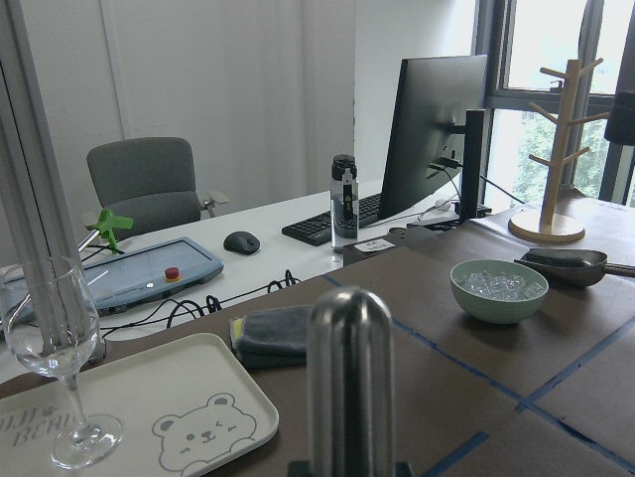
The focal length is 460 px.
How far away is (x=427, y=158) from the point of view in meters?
1.039

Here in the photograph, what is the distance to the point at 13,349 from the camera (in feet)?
1.322

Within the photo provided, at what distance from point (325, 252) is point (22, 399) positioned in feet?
2.427

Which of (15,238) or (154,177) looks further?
(154,177)

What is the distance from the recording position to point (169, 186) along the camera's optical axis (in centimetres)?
208.9

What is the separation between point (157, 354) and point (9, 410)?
6.72 inches

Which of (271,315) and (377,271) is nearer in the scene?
(271,315)

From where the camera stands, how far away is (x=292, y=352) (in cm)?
59.2

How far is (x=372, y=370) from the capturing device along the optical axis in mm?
100

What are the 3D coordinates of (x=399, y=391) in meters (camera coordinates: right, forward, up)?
(0.095, 0.541, -0.175)

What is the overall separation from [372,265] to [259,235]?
1.678ft

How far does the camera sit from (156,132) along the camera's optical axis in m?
2.428

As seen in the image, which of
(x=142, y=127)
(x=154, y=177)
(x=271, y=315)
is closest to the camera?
(x=271, y=315)

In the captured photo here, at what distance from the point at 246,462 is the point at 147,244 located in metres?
0.876

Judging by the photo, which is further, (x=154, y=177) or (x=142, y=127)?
(x=142, y=127)

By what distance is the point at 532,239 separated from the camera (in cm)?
94.4

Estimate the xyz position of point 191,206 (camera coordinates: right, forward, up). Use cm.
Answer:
(-57.9, 212.3, 16.1)

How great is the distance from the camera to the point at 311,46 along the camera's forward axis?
2.341m

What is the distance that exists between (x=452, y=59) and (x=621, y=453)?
0.815m

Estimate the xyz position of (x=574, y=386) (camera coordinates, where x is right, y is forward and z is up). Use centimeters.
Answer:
(30.1, 53.9, -17.0)

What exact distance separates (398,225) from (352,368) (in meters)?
1.207

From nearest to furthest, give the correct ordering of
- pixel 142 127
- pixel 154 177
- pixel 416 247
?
pixel 416 247, pixel 154 177, pixel 142 127

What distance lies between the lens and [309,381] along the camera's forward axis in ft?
0.349
